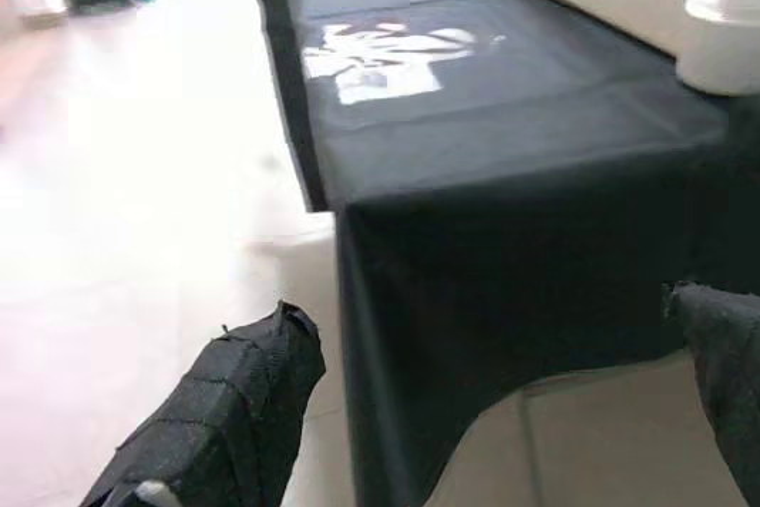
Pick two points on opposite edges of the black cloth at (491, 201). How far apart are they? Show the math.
Actual size ~ 16.9 cm
Edges: (337, 229), (735, 157)
Size in pixels = sqrt((735 - 337)**2 + (229 - 157)**2) = 404 px
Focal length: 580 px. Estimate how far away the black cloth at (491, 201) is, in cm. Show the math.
Depth = focal length * actual size / size in pixels = 580 * 16.9 / 404 = 24.3 cm
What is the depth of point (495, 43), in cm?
34.8
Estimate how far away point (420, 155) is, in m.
0.244
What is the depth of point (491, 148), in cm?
24.8
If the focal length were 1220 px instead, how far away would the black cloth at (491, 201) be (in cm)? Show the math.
Depth = focal length * actual size / size in pixels = 1220 * 16.9 / 404 = 51.0 cm
